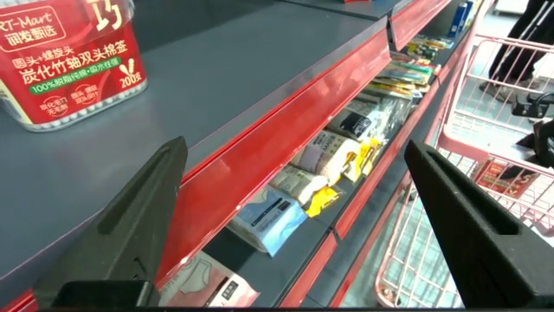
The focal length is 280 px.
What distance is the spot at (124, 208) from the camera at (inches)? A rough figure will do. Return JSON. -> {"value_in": 4}
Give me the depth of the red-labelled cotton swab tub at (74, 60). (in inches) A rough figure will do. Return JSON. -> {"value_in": 6}
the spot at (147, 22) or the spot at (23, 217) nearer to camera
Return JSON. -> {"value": "spot at (23, 217)"}
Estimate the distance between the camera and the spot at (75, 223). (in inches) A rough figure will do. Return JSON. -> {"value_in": 5}
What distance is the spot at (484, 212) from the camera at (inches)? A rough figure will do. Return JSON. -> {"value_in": 3}
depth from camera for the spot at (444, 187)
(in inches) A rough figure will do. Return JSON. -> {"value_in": 4}
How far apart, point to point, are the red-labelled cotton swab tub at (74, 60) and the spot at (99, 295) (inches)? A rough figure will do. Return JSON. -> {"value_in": 6}
